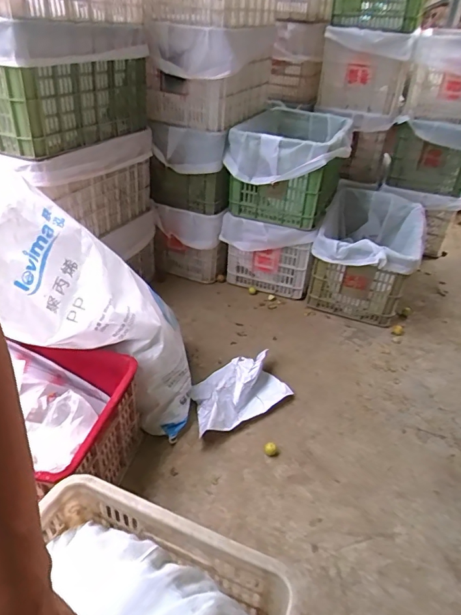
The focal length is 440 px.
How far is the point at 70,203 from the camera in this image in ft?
4.51

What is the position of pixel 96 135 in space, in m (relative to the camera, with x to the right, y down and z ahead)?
(-0.411, -0.528, 1.344)

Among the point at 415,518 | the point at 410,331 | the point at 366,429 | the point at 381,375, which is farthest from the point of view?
the point at 410,331

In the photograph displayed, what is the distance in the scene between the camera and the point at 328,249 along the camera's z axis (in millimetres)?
1607

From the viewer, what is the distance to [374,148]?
6.502 ft

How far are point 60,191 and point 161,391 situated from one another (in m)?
0.67

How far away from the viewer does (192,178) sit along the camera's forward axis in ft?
5.57

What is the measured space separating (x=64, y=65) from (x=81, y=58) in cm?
6.6

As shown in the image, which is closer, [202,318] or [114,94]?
[114,94]

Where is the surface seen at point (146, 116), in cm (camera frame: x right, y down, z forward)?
(-31.0, -70.3, 160.9)

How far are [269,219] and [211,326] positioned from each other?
0.48 meters

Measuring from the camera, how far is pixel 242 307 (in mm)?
1792

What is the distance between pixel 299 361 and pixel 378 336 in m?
0.35

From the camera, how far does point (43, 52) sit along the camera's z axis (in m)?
1.09

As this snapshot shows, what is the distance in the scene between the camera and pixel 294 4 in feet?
6.13

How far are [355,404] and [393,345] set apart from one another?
0.42 m

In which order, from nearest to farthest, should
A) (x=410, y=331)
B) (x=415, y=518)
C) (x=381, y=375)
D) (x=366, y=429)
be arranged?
(x=415, y=518) < (x=366, y=429) < (x=381, y=375) < (x=410, y=331)

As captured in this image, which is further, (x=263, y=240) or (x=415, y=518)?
(x=263, y=240)

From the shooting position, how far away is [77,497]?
0.66 meters

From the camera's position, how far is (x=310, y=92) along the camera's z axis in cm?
197.9

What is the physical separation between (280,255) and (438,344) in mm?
706

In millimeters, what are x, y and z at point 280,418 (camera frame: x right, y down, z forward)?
(153, 341, 1345)

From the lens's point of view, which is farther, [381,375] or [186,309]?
[186,309]
